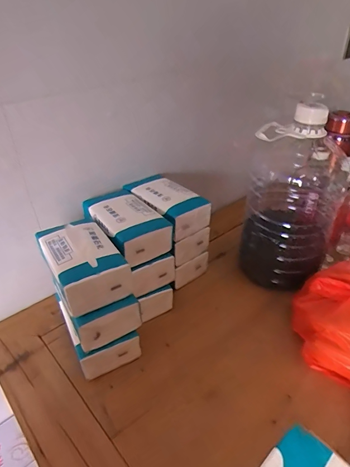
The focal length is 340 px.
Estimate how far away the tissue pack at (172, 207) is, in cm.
64.3
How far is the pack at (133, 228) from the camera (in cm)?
57.8
